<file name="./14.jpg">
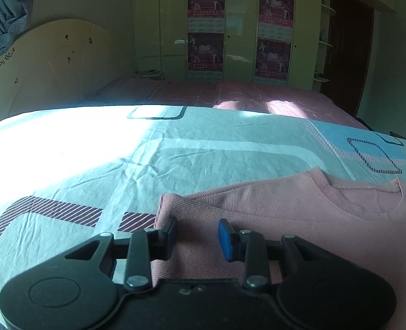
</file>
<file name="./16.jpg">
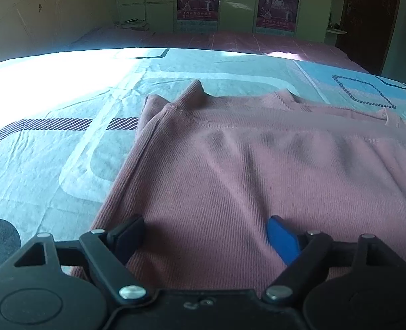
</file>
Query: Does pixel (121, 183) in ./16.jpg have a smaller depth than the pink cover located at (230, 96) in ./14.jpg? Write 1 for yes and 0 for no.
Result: 1
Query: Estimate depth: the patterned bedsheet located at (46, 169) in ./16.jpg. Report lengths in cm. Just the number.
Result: 20
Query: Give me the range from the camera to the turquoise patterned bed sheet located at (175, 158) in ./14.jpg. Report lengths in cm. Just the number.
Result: 24
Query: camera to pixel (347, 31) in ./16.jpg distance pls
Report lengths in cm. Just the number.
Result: 233
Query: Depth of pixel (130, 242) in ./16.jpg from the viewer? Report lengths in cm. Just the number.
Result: 12
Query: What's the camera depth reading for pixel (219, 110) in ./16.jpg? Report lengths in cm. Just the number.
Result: 25
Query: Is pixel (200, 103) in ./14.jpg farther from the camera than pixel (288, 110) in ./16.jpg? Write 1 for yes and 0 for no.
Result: 1
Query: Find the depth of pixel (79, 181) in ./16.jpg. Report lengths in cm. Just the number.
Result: 19
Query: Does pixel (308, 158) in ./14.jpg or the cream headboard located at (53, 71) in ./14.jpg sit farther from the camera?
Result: cream headboard located at (53, 71) in ./14.jpg
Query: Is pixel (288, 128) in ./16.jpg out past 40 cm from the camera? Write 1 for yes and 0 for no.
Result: 0
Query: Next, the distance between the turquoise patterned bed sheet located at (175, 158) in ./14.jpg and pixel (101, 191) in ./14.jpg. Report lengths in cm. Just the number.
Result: 10
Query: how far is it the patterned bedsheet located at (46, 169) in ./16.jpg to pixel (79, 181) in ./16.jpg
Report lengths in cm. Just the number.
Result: 4
